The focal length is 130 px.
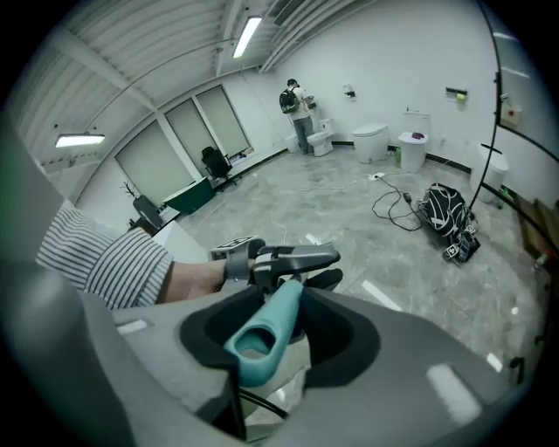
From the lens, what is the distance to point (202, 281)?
0.457 ft

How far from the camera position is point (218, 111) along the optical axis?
9.188ft

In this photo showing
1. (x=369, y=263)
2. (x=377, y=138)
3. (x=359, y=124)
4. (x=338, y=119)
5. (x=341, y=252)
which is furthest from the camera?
(x=338, y=119)

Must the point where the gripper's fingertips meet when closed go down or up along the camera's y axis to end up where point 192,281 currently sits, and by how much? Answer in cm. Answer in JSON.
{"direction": "down", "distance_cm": 2.0}

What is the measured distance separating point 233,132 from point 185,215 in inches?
106.53

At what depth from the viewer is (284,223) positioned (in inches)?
54.51

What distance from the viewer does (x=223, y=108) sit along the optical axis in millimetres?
2818

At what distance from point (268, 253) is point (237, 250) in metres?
0.044

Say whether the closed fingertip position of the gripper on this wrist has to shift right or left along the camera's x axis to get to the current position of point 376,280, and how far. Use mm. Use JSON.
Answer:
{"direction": "right", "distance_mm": 593}

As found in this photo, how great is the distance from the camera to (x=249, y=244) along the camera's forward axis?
183 mm

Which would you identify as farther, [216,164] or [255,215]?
[216,164]

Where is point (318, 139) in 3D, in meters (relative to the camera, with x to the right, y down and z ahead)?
(0.744, -1.609, 2.276)

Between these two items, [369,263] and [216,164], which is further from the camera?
[216,164]

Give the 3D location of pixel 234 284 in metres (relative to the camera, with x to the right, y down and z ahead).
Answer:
(-0.052, 0.071, 0.137)

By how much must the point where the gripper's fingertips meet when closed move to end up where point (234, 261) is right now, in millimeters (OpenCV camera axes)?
(-49, -4, 48)

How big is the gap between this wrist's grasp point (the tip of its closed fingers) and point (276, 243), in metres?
1.118

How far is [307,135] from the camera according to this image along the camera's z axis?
2.621 meters

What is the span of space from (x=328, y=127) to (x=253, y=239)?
9.838ft

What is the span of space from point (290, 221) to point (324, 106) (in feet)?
9.437

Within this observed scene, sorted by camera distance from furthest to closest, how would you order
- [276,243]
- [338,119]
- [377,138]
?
[338,119] → [377,138] → [276,243]

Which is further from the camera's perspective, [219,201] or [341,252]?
[219,201]

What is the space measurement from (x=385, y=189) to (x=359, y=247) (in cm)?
81.7

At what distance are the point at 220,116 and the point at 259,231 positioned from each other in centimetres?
364.2

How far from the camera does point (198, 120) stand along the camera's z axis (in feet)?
8.701

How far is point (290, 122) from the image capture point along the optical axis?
351.8 cm

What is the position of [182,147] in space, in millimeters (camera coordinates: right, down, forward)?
(-2546, -1959, 2726)

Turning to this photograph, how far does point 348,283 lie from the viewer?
2.391 feet
